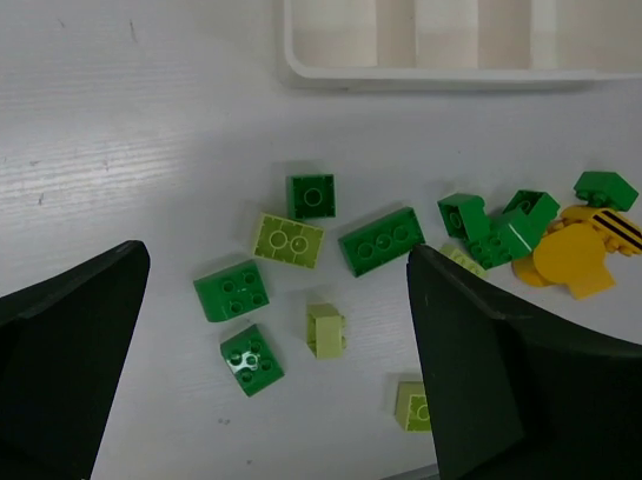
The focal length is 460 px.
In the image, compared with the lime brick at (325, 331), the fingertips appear higher.
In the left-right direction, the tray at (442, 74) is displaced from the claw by 9.4 cm right.
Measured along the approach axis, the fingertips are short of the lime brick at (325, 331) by 5.8 cm.
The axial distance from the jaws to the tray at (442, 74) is 14.7 cm.
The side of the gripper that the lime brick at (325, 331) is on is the right.
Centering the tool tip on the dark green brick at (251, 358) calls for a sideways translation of 2.1 cm left.
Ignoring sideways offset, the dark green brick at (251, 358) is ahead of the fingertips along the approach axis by 4.4 cm.
